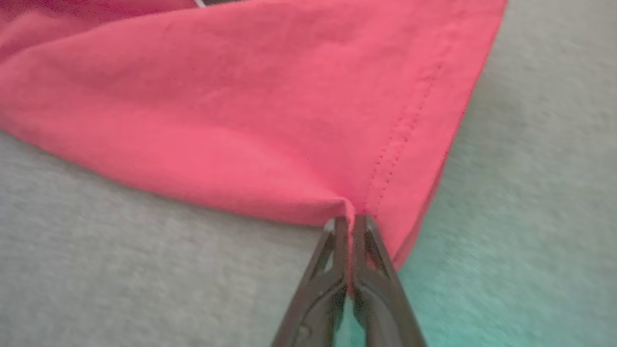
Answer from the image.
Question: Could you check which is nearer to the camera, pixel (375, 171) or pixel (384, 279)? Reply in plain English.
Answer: Pixel (384, 279) is closer.

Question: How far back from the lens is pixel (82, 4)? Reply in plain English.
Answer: Roughly 15.7 cm.

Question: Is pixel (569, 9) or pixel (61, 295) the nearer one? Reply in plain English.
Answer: Pretty sure it's pixel (61, 295).

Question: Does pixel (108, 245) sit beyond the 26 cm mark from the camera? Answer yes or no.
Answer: no

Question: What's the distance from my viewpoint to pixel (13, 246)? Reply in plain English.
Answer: Its depth is about 11.2 cm.

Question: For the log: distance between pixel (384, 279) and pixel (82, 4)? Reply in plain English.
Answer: It comes to 16.7 cm.

